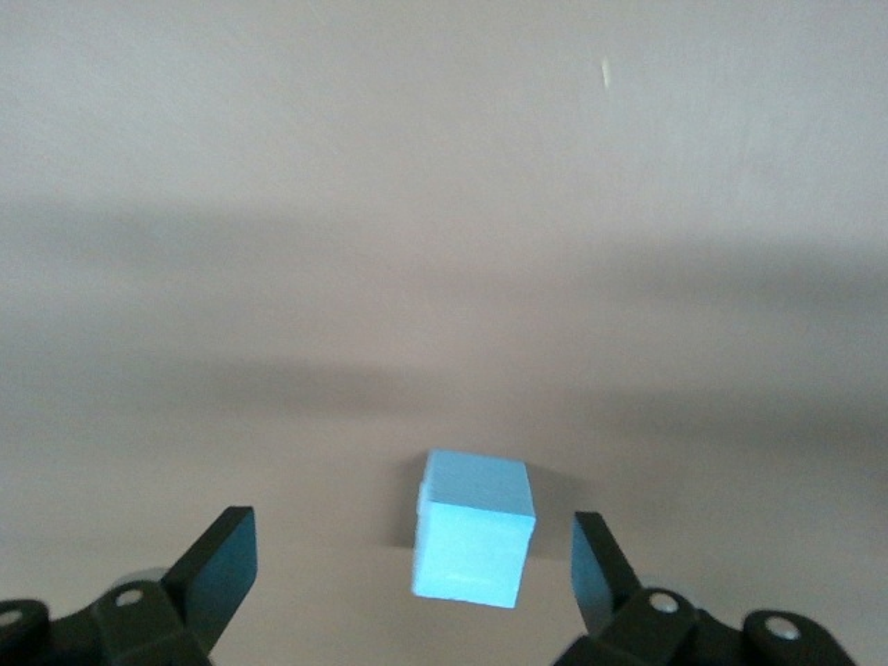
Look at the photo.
Are my finger tips less than 260 mm off from the blue block near (475, 545)? Answer yes or no.
Yes.
